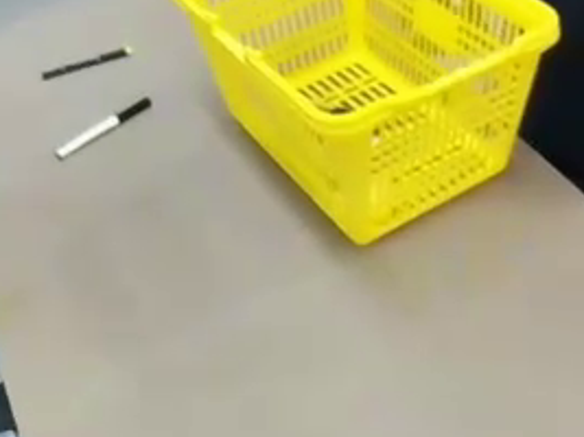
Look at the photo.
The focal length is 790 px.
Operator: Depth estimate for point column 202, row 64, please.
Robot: 40.5 in
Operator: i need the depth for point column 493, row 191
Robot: 31.3 in
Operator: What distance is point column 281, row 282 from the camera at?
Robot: 29.5 in
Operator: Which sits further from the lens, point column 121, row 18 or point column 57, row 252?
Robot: Point column 121, row 18
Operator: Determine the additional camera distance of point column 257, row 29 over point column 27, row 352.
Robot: 6.4 in
